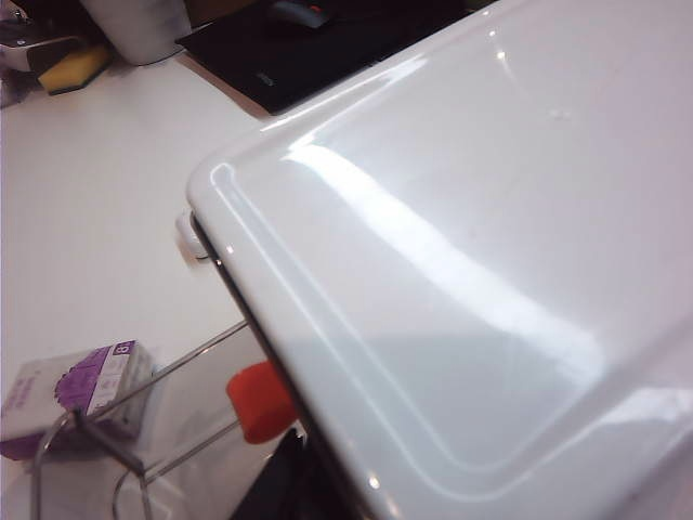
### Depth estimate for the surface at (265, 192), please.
12.9 cm or so.

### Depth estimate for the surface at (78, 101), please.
73.2 cm or so.

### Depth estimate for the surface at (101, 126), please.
63.6 cm or so.

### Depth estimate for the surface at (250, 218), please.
12.3 cm or so.

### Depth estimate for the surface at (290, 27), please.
65.4 cm or so.

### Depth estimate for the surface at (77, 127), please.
65.4 cm or so.

